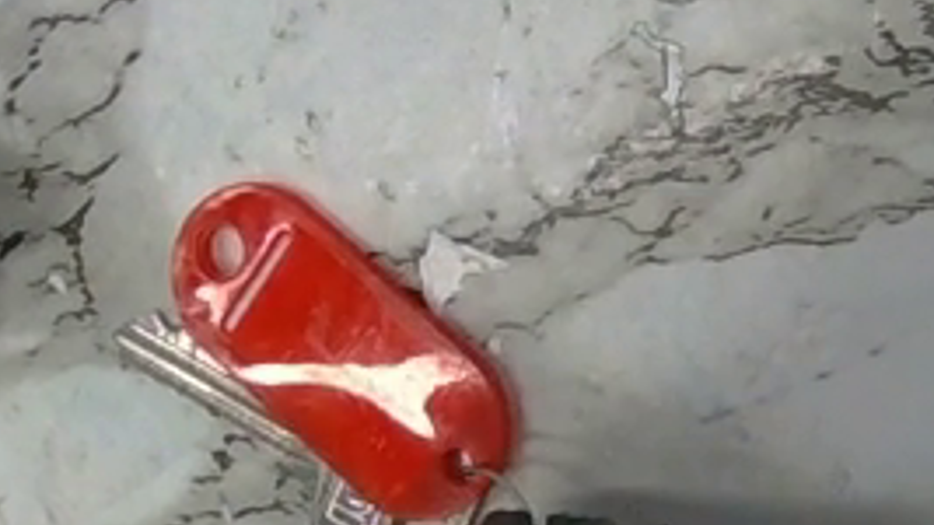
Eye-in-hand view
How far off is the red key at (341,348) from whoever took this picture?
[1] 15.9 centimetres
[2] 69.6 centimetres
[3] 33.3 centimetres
1
